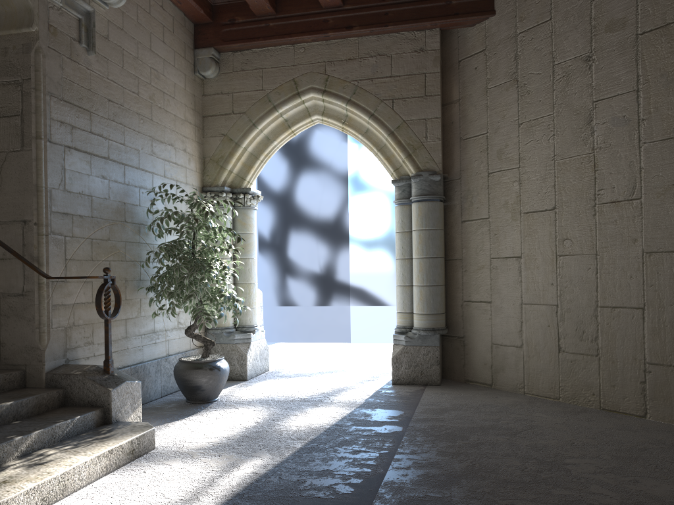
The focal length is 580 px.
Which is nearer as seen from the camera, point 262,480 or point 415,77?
point 262,480

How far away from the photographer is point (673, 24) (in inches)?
134

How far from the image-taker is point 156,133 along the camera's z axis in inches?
177

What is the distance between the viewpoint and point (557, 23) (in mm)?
4078

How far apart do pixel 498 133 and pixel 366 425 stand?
8.22 ft

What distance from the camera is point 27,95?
3302mm

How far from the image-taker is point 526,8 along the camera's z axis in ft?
14.1

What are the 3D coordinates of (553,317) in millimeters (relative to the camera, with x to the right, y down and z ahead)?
(1537, 268, 4146)

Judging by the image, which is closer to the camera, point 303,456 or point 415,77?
point 303,456

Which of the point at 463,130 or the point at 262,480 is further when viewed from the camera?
the point at 463,130

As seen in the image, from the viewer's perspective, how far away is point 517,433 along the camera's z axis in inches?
130

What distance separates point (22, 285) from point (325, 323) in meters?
8.21

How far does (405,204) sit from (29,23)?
3.06m

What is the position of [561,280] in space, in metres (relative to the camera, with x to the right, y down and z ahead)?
(1.57, 0.01, 4.09)

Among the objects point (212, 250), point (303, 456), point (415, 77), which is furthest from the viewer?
point (415, 77)

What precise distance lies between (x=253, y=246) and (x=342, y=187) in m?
1.89

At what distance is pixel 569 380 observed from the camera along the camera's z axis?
404 centimetres

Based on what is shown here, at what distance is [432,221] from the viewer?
4.79 meters

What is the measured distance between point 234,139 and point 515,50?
96.4 inches

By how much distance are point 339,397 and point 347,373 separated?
3.54ft

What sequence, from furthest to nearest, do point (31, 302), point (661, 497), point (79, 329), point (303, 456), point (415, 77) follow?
1. point (415, 77)
2. point (79, 329)
3. point (31, 302)
4. point (303, 456)
5. point (661, 497)

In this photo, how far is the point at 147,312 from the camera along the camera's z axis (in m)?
4.33

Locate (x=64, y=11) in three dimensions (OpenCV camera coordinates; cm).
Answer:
(-164, -161, 349)
